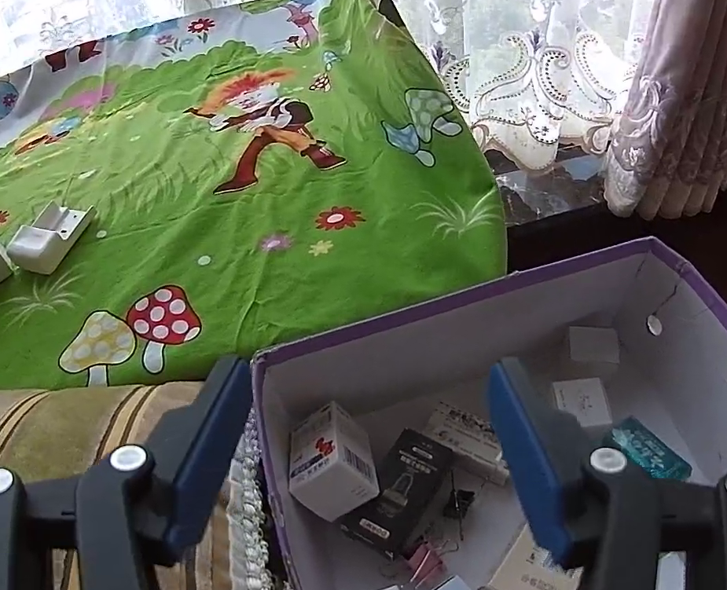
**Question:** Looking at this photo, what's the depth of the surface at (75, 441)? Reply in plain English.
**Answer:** The surface at (75, 441) lies at roughly 193mm from the camera.

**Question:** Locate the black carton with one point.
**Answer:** (402, 488)

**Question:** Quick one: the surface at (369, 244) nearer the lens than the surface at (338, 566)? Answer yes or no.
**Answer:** No

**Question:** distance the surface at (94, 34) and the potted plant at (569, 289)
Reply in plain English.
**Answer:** There isn't a potted plant in this view.

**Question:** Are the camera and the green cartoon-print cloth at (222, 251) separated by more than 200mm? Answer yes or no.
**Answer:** Yes

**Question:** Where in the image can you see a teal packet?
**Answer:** (645, 448)

